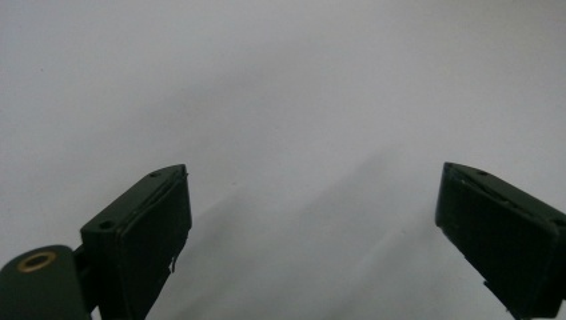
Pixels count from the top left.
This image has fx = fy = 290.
Given 0.13 metres, is the surface at (353, 299) nearer the camera than that? (yes/no) Answer: Yes.
What's the camera depth reading for the surface at (208, 119)? Answer: It's 0.135 metres away.
How far does the camera sit from the surface at (255, 186)? Answer: It's 0.122 metres away.
i need the depth for the surface at (155, 275) Answer: That's 0.071 metres.
